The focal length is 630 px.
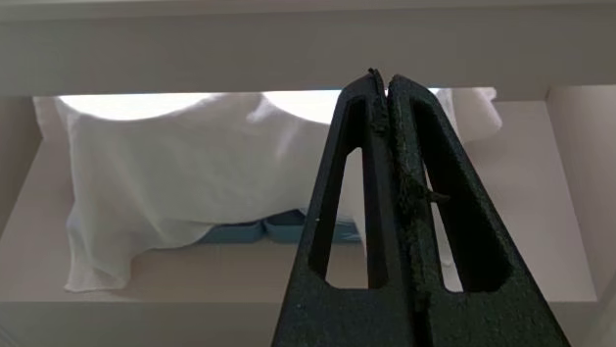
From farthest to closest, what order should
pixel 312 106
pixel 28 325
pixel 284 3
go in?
pixel 28 325
pixel 312 106
pixel 284 3

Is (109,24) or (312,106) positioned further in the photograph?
(312,106)

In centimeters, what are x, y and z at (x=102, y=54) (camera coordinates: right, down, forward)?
(-15.4, -9.0, 48.1)

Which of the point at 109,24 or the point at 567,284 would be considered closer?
the point at 109,24

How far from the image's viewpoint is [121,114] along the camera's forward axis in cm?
72.6

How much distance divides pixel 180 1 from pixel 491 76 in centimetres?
23.7

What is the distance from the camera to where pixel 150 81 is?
503 mm

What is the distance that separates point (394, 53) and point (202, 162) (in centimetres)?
35.8

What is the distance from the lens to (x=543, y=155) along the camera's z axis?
93.1 centimetres

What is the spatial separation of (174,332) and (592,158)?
24.12 inches

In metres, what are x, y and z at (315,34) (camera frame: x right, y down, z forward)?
(0.006, -0.100, 0.455)

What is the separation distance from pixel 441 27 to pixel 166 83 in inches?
8.46

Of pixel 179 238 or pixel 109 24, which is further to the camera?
pixel 179 238

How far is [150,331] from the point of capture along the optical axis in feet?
3.056

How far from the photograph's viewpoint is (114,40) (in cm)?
46.9

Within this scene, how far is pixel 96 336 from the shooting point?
953mm

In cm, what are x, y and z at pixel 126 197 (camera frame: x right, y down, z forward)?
(-22.3, 2.8, 80.5)

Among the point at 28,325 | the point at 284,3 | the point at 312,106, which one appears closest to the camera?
the point at 284,3

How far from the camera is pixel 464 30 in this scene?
1.468 ft

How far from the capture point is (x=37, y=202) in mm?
958

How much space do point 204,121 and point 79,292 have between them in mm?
321

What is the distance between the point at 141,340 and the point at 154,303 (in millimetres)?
132

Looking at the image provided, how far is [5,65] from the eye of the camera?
493mm
